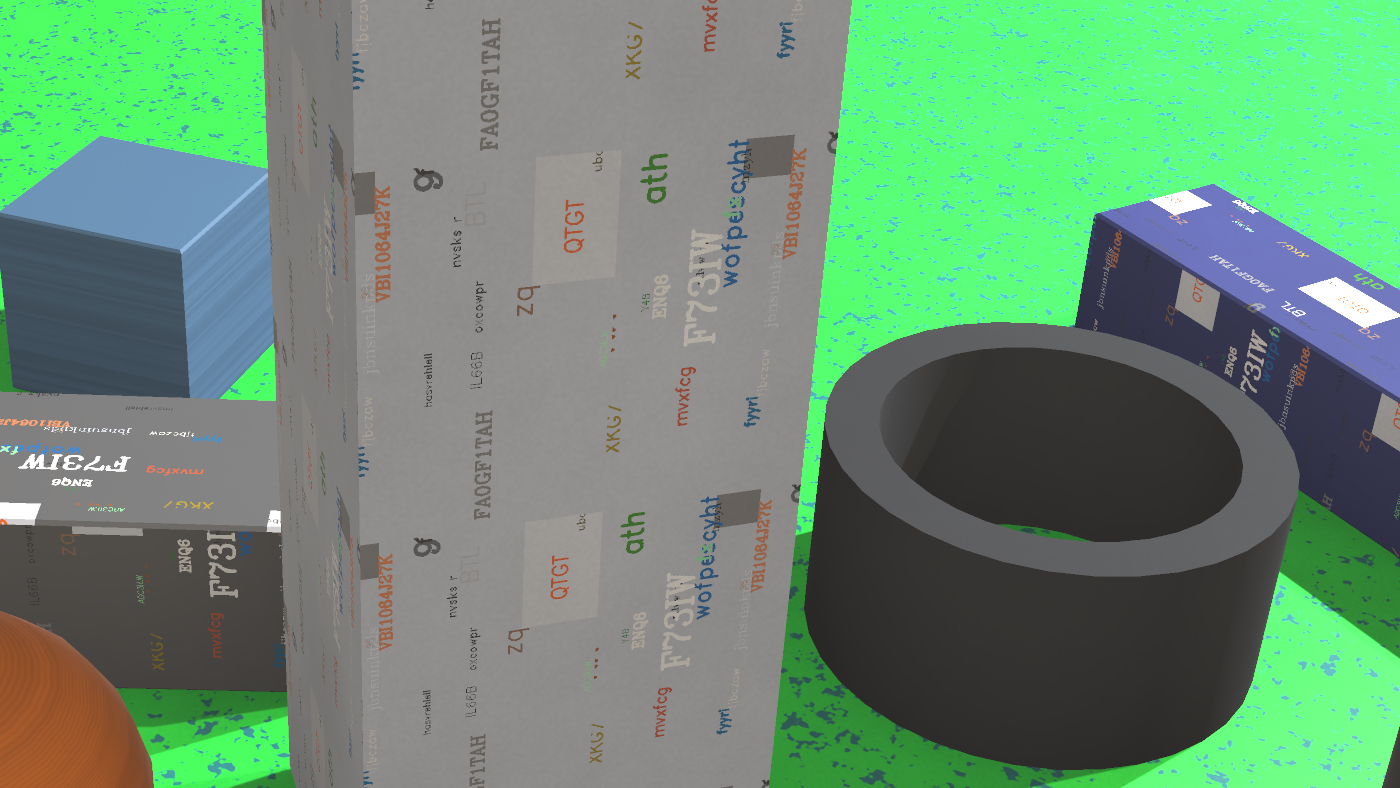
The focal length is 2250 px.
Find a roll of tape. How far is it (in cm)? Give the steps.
Location: (1031, 606)
Edge pixels: (813, 520), (1278, 572)
Size in pixels = √((1278 − 813)² + (572 − 520)²) = 468 px
Actual size ≈ 9.5 cm
Depth = focal length × actual size ÷ size in pixels = 2250 × 9.5 ÷ 468 = 45.7 cm
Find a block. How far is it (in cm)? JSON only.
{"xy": [138, 274], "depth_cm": 52.2}
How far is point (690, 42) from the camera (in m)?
0.30
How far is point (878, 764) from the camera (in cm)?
45.1
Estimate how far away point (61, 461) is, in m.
0.45
